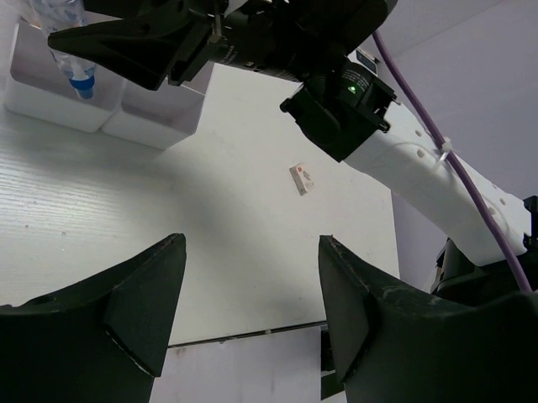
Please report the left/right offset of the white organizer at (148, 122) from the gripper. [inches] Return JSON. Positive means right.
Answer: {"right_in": -5.0}
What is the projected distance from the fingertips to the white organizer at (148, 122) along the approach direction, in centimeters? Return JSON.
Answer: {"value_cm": 22.6}
